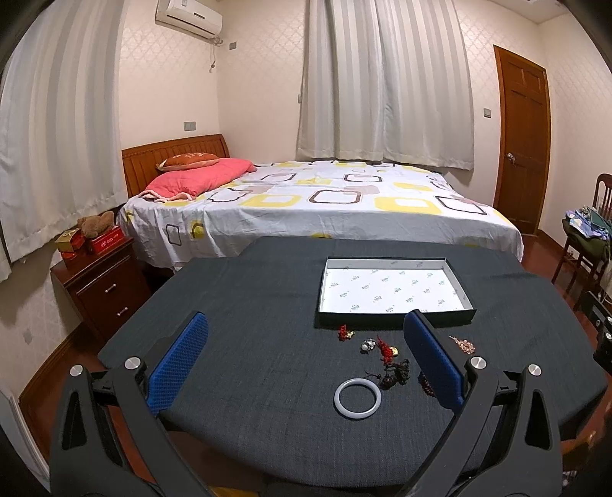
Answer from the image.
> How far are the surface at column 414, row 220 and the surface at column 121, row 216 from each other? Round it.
1.51 metres
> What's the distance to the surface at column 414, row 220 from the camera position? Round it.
0.76 metres
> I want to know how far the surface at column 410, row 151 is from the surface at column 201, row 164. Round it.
1.72 metres
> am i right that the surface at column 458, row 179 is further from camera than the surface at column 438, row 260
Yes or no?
yes
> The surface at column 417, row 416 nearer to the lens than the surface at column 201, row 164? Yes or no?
yes
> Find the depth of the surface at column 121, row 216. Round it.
1.08 metres
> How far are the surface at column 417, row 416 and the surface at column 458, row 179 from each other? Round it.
2.28 metres
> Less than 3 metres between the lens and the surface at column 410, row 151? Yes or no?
yes
